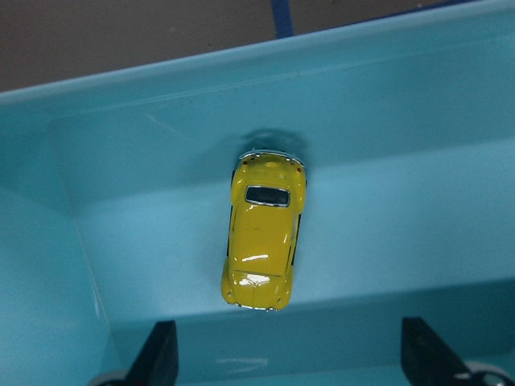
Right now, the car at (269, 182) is 82 mm from the gripper tips.
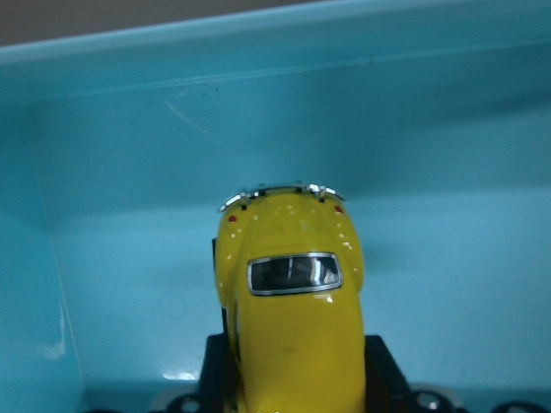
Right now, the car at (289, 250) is 52 mm from the gripper tips.
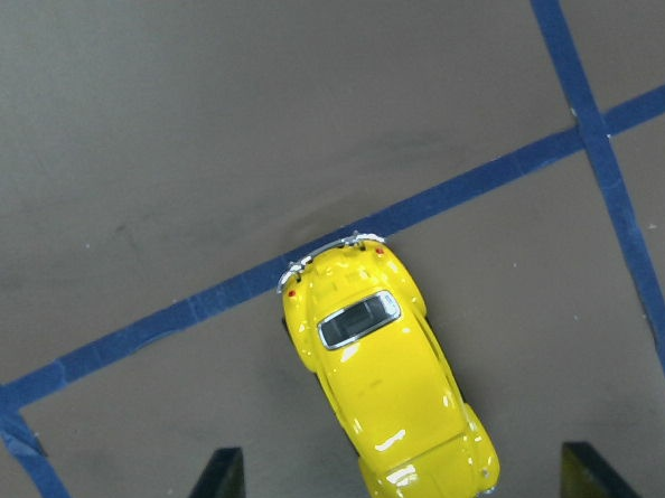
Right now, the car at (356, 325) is 43 mm from the gripper tips.
